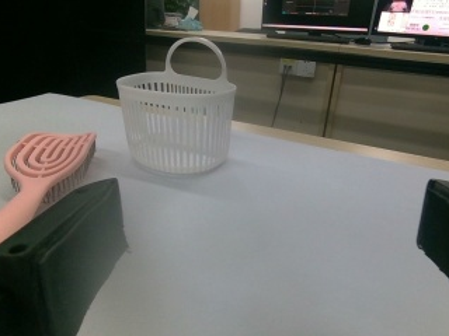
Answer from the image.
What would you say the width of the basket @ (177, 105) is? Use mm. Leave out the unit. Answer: 125
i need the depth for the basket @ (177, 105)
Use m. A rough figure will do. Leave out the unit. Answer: 0.31
